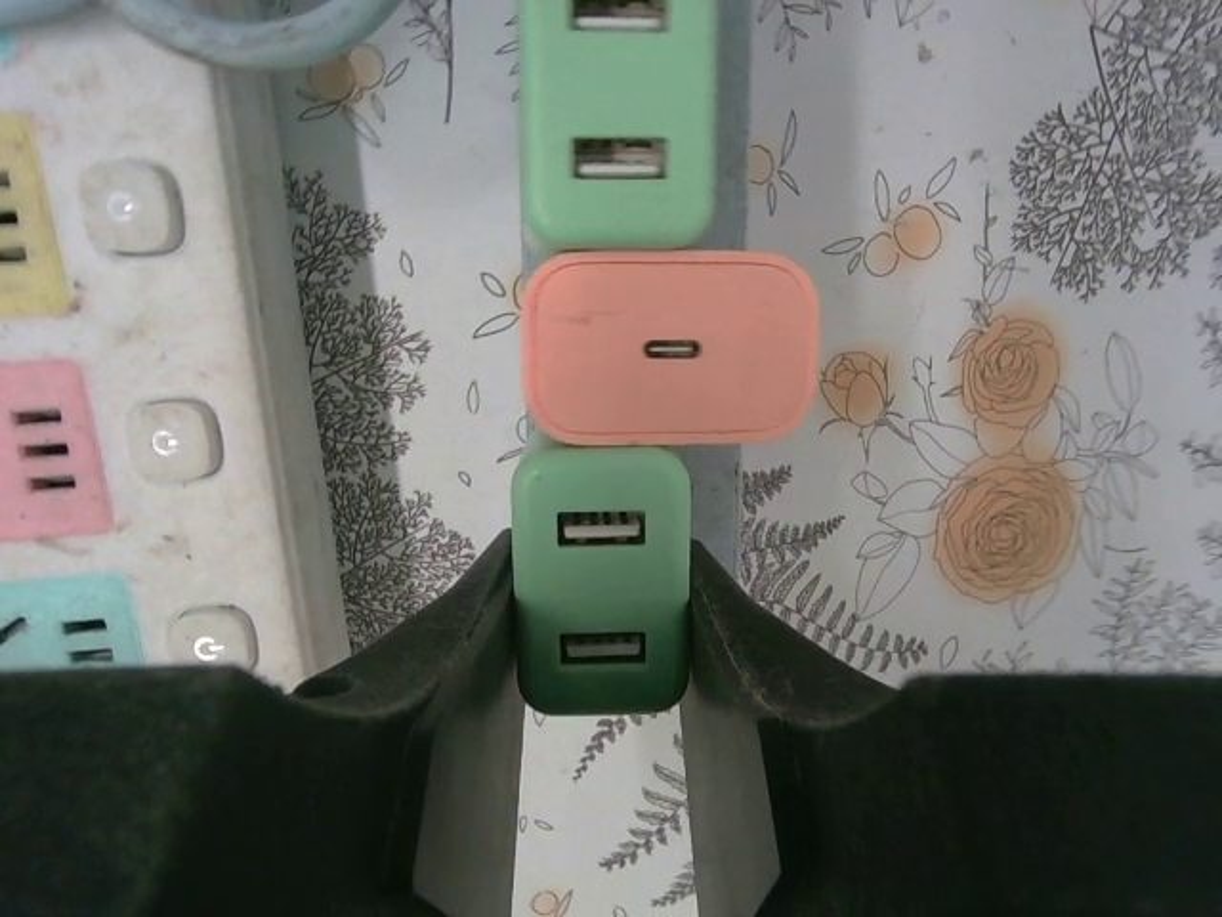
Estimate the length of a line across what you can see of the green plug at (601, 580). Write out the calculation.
True size ≈ 2.6 cm
Edges: (514, 580), (688, 580)
Apparent size = 688 - 514 = 174 px
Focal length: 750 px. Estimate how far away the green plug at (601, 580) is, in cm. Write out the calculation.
Distance = focal length * true size / apparent size = 750 * 2.6 / 174 = 11.2 cm
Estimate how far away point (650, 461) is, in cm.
10.9
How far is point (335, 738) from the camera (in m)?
0.032
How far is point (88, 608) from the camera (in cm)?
14.7
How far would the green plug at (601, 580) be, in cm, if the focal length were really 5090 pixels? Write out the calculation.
Distance = focal length * true size / apparent size = 5090 * 2.6 / 174 = 76.1 cm
